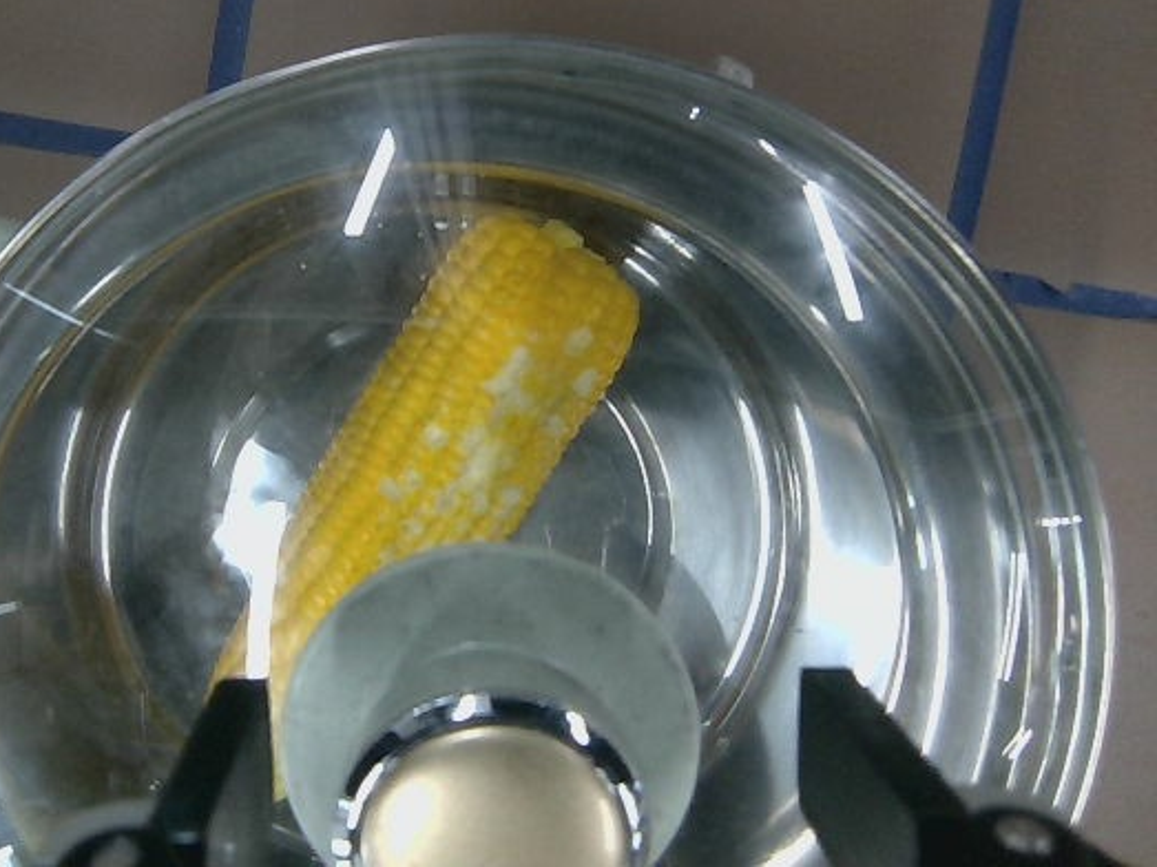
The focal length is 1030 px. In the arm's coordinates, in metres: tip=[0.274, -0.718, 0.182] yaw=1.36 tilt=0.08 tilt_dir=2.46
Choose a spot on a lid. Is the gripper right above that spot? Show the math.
Lid: pixel (830, 507)
Spot straight below the gripper: (529, 706)
Gap right in the picture ≈ 0.090 m
Gap up in the picture ≈ 0.007 m
Picture right, in the arm's axes = (cos(yaw), sin(yaw)) = (cos(1.36), sin(1.36)) = (0.209, 0.978)
Picture up, in the arm's axes = (-sin(yaw), cos(yaw)) = (-0.978, 0.209)
Move = gap right × picture right + gap up × picture up = 0.090 × (0.209, 0.978) + 0.007 × (-0.978, 0.209) = (0.012, 0.089) m
New position = tip + move = (0.274, -0.718) + (0.012, 0.089) = (0.286, -0.629) m
Distance to move = √(0.012² + 0.089²) = 0.090 m
Lined up (within 0.02 m)? 0.090 ≥ 0.02, so no
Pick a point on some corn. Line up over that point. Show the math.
Corn: pixel (509, 348)
Spot straight below the gripper: (529, 706)
Gap right in the picture ≈ 0.004 m
Gap up in the picture ≈ 0.052 m
Picture right, in the arm's axes = (cos(yaw), sin(yaw)) = (cos(1.36), sin(1.36)) = (0.209, 0.978)
Picture up, in the arm's axes = (-sin(yaw), cos(yaw)) = (-0.978, 0.209)
Move = gap right × picture right + gap up × picture up = 0.004 × (0.209, 0.978) + 0.052 × (-0.978, 0.209) = (-0.050, 0.015) m
New position = tip + move = (0.274, -0.718) + (-0.050, 0.015) = (0.224, -0.703) m
Distance to move = √((-0.050)² + 0.015²) = 0.052 m
Already lined up (within 0.02 m)? 0.052 ≥ 0.02, so no
